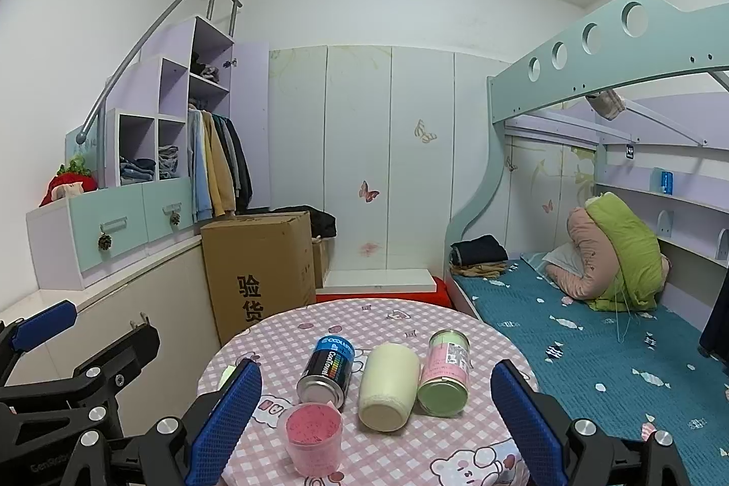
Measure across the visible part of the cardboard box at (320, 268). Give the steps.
Physical span ≈ 26.6 cm
Edge pixels: (320, 238), (320, 287)
Span in the image = 287 − 238 = 49 px
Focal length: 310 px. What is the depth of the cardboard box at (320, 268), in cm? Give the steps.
Depth = focal length × physical span ÷ span in the image = 310 × 26.6 ÷ 49 = 168.3 cm
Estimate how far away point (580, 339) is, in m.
1.032
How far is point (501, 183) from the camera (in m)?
1.819
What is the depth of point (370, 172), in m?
1.812
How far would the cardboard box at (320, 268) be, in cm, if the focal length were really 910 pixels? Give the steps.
Depth = focal length × physical span ÷ span in the image = 910 × 26.6 ÷ 49 = 494.0 cm
